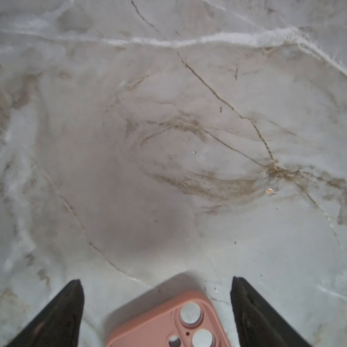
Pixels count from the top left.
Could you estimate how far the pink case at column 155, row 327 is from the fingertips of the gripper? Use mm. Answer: 52
